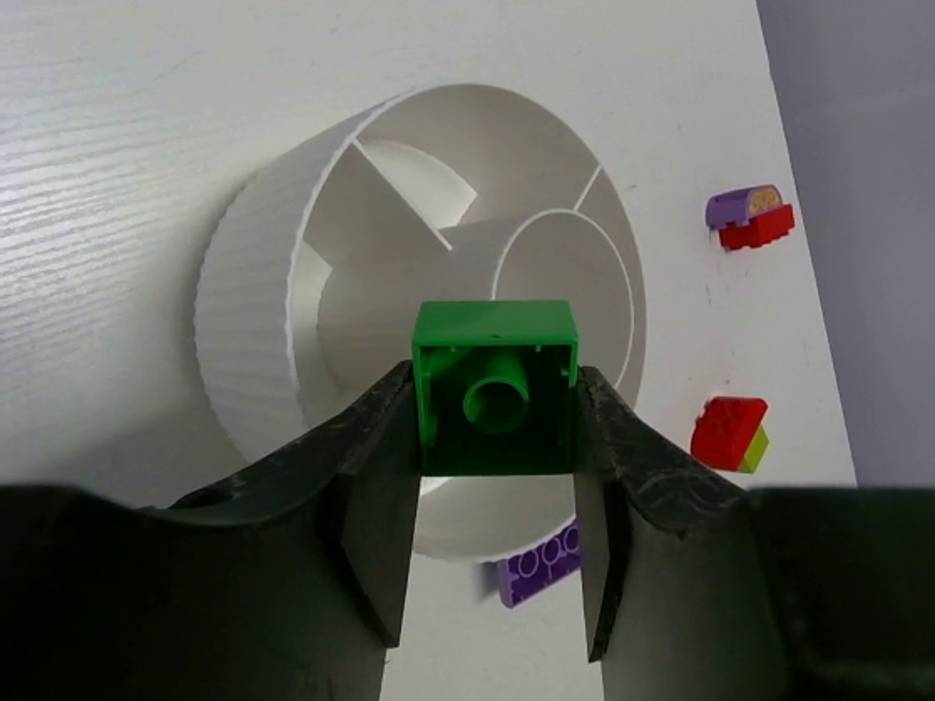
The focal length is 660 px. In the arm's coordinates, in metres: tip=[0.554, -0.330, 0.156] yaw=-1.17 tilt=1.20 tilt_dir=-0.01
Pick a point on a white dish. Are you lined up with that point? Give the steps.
White dish: pixel (251, 300)
Spot straight below the gripper: (499, 379)
Offset right in the image ≈ -0.034 m
Offset up in the image ≈ 0.021 m
Image right, in the arm's axes = (cos(yaw), sin(yaw)) = (cos(-1.17), sin(-1.17)) = (0.390, -0.921)
Image up, in the arm's axes = (-sin(yaw), cos(yaw)) = (0.921, 0.390)
Move = offset right × image right + offset up × image up = -0.034 × (0.390, -0.921) + 0.021 × (0.921, 0.390) = (0.006, 0.040) m
New position = tip + move = (0.554, -0.330) + (0.006, 0.040) = (0.560, -0.290) m
Length of the move = √(0.006² + 0.040²) = 0.040 m
Lined up (within 0.02 m)? 0.040 ≥ 0.02, so no
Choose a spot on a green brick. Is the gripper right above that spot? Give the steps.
Green brick: pixel (494, 337)
Spot straight below the gripper: (499, 379)
Offset right in the image ≈ -0.016 m
Offset up in the image ≈ 0.008 m
Image right, in the arm's axes = (cos(yaw), sin(yaw)) = (cos(-1.17), sin(-1.17)) = (0.390, -0.921)
Image up, in the arm's axes = (-sin(yaw), cos(yaw)) = (0.921, 0.390)
Move = offset right × image right + offset up × image up = -0.016 × (0.390, -0.921) + 0.008 × (0.921, 0.390) = (0.001, 0.018) m
New position = tip + move = (0.554, -0.330) + (0.001, 0.018) = (0.555, -0.312) m
Length of the move = √(0.001² + 0.018²) = 0.018 m
Lined up (within 0.02 m)? 0.018 < 0.02, so yes
